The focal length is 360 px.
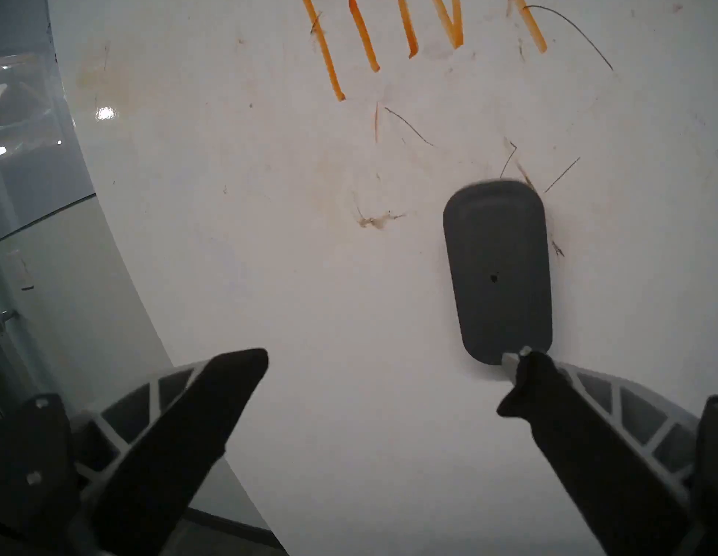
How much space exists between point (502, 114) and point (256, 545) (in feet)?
5.020

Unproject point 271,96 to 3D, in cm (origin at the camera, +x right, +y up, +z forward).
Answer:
(-6.1, 12.3, 23.5)

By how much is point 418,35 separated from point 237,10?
0.125m

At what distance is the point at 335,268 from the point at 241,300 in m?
0.102

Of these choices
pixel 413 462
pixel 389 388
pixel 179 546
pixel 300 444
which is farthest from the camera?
pixel 179 546

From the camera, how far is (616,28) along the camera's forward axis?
6.07 inches

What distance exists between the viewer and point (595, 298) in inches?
8.69

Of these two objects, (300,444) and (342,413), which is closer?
(342,413)

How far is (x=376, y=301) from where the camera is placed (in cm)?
27.7

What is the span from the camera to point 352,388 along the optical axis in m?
0.325

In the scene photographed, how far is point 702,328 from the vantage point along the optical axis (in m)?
0.202

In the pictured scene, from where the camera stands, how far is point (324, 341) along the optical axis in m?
0.311

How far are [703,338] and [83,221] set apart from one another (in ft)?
3.620

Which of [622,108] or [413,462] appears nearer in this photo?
[622,108]

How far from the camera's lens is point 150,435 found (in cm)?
6.6

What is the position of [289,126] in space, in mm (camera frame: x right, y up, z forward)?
(-49, 103, 241)

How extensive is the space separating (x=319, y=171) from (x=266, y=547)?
1.434 metres

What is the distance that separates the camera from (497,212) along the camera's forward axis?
0.197m

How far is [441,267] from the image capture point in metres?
0.247

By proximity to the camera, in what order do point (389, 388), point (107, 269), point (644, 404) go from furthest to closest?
point (107, 269) → point (389, 388) → point (644, 404)

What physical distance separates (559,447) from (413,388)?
23.0cm

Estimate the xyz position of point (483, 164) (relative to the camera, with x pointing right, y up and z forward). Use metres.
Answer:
(0.076, 0.069, 0.210)

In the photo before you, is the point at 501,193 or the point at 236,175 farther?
the point at 236,175
